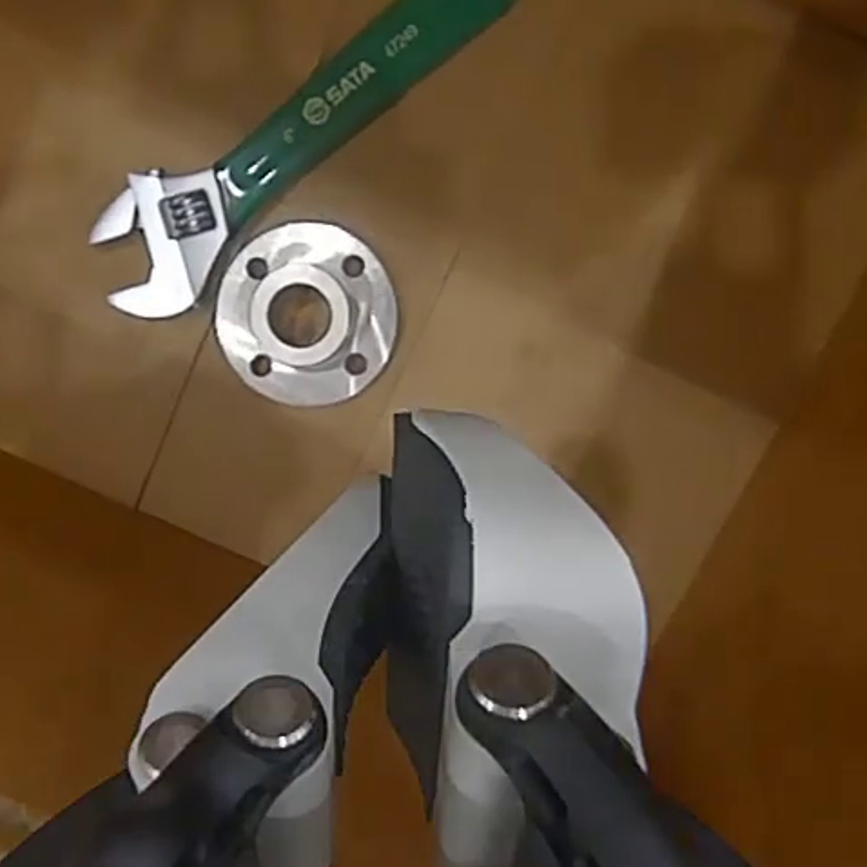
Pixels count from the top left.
Q1. Can you tell me if the round metal flange at (301, 298) is too wide for a gripper that opens to 4.2 centimetres? Yes or no?
A1. Yes.

Q2. Which 3D move takes the round metal flange at (301, 298) to the green-handled adjustable wrench at (189, 218), stated as camera left/right, up/down and forward/back distances? Measure in cm. Count right and down and forward as positive.
A2. [-3.3, -2.3, -0.8]

